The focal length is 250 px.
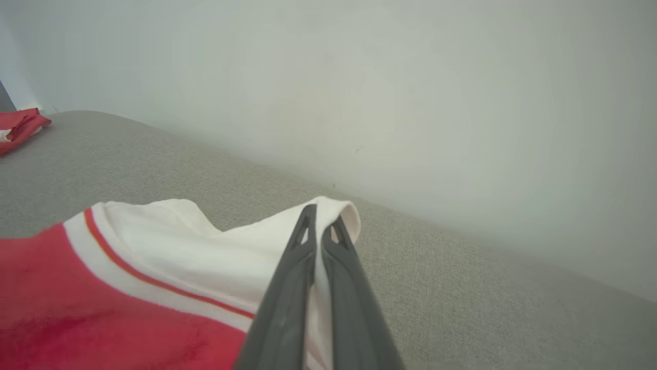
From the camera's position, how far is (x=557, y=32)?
29.4 cm

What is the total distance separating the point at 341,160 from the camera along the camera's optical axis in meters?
0.491

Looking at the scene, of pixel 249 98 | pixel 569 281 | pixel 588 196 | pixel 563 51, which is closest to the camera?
pixel 569 281

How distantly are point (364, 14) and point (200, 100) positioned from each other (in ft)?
1.252

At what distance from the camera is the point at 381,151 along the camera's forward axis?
45.3cm

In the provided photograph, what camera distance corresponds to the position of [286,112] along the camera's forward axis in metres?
0.482

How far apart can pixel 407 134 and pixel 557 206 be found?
0.869ft

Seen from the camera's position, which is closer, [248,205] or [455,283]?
[455,283]

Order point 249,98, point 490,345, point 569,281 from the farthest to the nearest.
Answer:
point 249,98
point 569,281
point 490,345

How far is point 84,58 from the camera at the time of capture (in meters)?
0.606

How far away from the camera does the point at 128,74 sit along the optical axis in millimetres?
579

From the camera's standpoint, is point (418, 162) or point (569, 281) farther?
point (418, 162)

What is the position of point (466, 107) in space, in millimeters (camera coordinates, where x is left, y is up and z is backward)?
(-205, 146, -372)

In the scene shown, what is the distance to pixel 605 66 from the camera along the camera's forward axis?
29.1cm

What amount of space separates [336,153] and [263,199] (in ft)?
0.720

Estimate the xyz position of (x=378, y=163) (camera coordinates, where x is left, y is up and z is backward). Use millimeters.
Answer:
(-91, 77, -467)

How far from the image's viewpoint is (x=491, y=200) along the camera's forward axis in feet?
1.393

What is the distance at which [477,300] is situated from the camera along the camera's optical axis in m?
0.225

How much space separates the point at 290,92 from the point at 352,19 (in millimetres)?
156

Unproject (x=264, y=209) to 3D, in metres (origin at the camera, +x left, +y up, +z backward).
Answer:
(0.076, -0.006, -0.295)

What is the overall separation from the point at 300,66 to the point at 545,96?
1.214 feet

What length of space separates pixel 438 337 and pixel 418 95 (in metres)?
0.339

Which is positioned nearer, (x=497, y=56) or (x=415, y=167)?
(x=497, y=56)
